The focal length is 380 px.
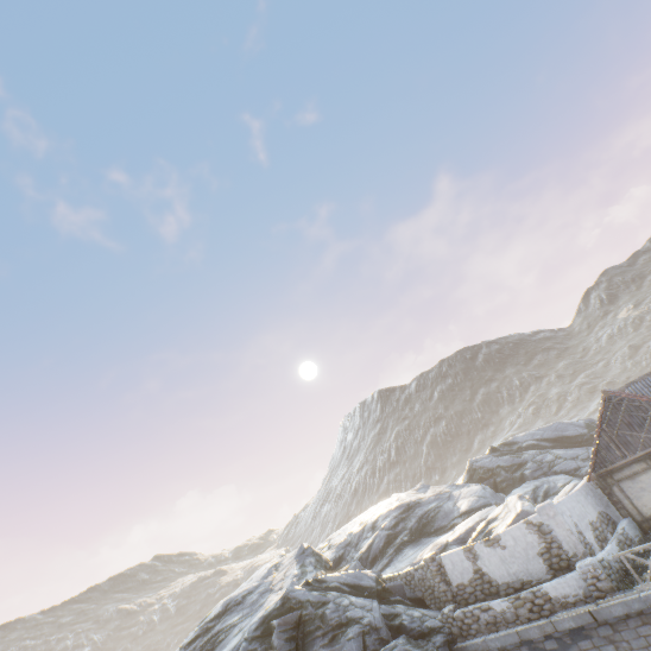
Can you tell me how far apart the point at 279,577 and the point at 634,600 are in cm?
1883

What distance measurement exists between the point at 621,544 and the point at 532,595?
175 inches

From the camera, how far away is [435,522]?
28319 millimetres

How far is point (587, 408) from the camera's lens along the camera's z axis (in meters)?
68.9

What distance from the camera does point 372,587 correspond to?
18.5m

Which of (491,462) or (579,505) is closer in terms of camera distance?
(579,505)

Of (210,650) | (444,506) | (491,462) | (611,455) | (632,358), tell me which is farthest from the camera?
(632,358)

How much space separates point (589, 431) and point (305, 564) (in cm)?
2876

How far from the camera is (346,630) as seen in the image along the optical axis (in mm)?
16089

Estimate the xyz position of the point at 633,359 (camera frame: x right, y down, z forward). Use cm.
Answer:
(6058, 694, 7555)

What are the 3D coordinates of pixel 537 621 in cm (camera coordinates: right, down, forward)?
(798, 1121, 1410)

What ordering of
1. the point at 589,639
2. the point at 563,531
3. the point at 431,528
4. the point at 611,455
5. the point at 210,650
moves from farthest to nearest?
the point at 431,528, the point at 210,650, the point at 611,455, the point at 563,531, the point at 589,639

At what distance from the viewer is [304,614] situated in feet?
56.7

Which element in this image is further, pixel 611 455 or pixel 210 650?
pixel 210 650

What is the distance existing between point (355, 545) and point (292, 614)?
12548mm

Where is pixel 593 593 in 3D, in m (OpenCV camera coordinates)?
(9.40, 9.45, 13.21)

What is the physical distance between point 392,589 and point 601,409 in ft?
43.7

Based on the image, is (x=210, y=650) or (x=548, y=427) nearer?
(x=210, y=650)

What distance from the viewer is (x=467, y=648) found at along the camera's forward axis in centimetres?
1529

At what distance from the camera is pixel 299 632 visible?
16936 mm

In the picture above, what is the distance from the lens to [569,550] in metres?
14.7

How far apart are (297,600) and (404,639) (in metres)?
5.14

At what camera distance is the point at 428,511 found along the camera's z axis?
29.4 m
